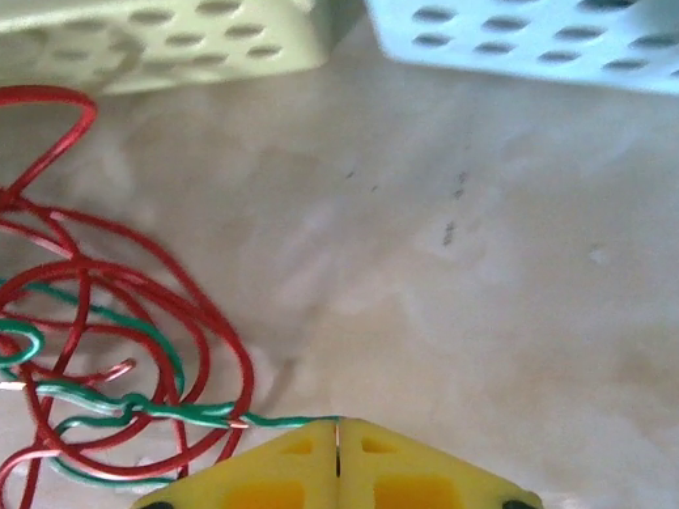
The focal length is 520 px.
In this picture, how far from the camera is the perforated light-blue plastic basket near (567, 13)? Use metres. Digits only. 0.09
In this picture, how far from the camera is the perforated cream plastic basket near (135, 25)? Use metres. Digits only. 0.10
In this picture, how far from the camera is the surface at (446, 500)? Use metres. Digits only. 0.07
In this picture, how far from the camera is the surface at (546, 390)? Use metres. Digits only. 0.14
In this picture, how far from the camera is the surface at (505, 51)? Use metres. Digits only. 0.12
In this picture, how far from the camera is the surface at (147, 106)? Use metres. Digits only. 0.16
